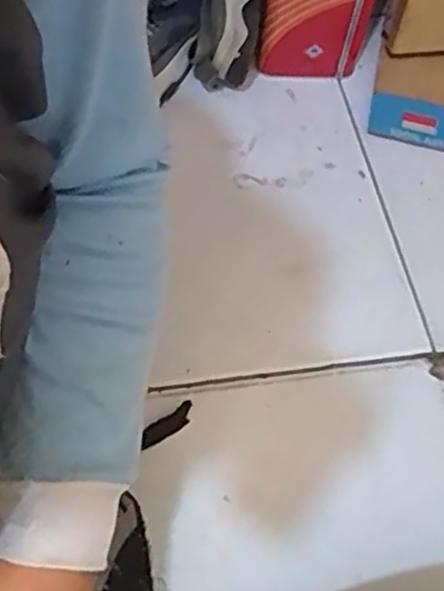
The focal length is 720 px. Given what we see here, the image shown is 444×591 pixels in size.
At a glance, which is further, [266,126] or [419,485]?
[266,126]

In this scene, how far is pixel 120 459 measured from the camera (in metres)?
0.327

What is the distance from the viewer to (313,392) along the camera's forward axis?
0.587 m

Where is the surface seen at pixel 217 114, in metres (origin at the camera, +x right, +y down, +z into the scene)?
(-0.005, -0.180, 0.698)

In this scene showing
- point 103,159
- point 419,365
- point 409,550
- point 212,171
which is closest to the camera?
point 103,159

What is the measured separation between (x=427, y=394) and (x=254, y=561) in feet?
0.606

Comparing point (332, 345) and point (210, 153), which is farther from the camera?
point (210, 153)

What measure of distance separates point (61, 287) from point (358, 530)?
1.044ft

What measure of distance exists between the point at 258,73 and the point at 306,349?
29.4 centimetres

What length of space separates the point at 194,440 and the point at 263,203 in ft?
0.730

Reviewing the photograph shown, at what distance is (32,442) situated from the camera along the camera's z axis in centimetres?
32.6

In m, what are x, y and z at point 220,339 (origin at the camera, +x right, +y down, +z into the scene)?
(-0.002, 0.034, 0.598)

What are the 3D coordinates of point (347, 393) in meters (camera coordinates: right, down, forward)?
(0.097, 0.073, 0.587)

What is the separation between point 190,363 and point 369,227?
8.09 inches

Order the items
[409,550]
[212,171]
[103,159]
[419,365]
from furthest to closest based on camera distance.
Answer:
[212,171]
[419,365]
[409,550]
[103,159]

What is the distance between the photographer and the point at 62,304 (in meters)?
0.331

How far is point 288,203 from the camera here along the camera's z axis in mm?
659

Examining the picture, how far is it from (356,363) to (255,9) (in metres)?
0.336

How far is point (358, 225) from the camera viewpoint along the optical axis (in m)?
0.653

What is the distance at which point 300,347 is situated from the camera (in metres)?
0.602

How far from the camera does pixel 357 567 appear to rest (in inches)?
21.04

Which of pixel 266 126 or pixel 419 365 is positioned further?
pixel 266 126

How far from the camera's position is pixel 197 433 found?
0.565 meters
